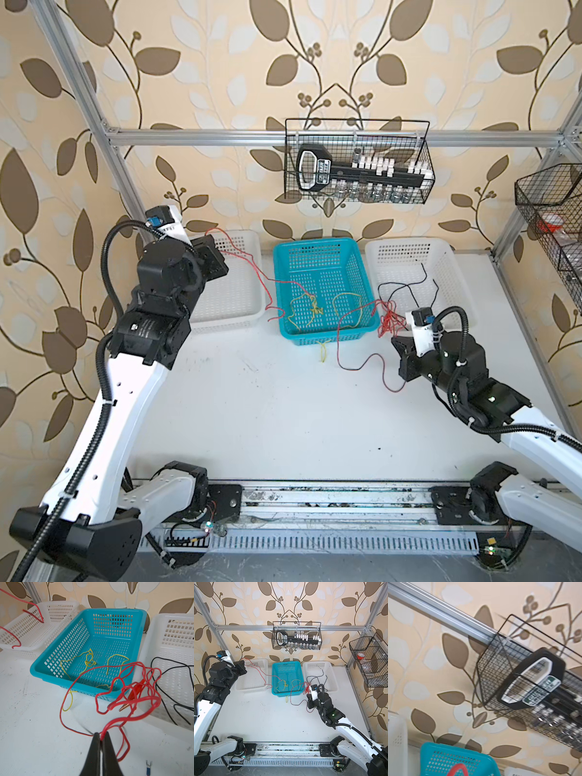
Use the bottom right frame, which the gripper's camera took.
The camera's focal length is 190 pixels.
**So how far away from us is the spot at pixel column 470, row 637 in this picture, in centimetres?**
47.3 cm

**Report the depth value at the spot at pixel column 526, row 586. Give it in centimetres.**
44.6 cm

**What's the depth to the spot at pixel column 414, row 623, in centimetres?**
42.7 cm

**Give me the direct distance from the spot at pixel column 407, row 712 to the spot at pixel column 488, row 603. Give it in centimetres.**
36.8 cm

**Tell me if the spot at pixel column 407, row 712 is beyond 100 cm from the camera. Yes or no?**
No

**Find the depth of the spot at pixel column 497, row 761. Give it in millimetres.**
748 mm

